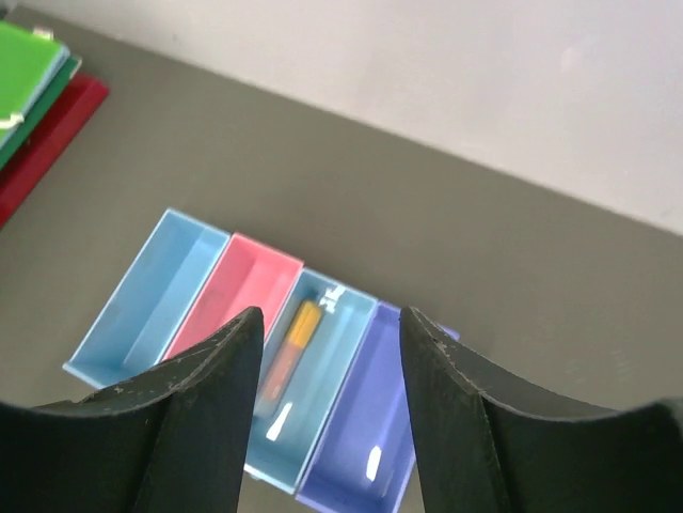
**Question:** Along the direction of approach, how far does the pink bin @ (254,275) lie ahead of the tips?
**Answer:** 7.7in

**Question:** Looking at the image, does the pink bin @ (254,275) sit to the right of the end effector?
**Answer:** no

